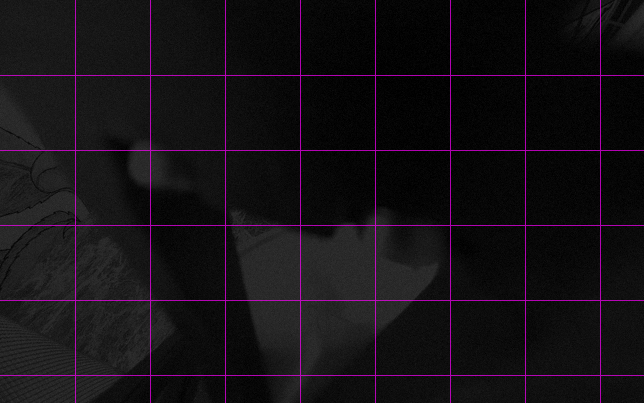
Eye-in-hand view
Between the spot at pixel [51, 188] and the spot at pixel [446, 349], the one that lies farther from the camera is the spot at pixel [51, 188].
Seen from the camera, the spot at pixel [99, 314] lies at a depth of 32 centimetres.
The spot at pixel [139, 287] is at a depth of 34 centimetres.
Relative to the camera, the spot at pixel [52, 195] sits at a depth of 47 centimetres.
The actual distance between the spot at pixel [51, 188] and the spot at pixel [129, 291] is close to 33 centimetres.
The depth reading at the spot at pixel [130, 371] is 6 centimetres.
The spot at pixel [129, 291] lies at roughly 34 centimetres from the camera.
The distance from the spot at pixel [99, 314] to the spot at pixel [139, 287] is 5 centimetres.
